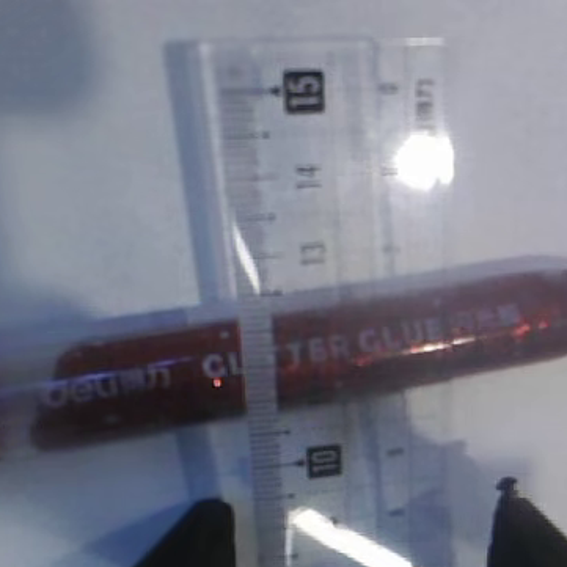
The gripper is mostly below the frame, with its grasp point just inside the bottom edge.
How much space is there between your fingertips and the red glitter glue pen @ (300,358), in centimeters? About 3.5 centimeters.
